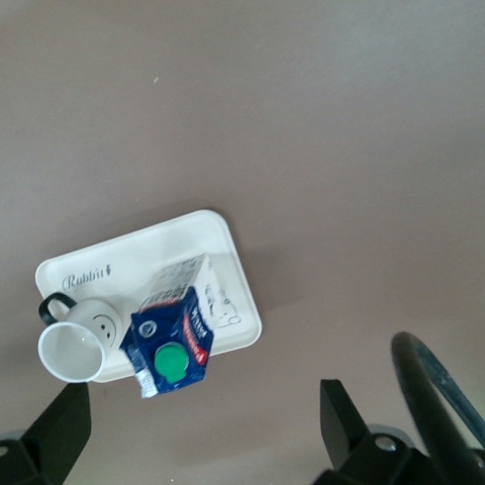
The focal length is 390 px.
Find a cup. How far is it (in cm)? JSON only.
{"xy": [74, 346], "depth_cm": 58.7}
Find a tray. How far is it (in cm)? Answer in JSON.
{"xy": [112, 270], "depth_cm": 58.9}
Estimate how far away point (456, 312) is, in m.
0.56
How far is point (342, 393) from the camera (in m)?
0.13
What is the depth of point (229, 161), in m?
0.53
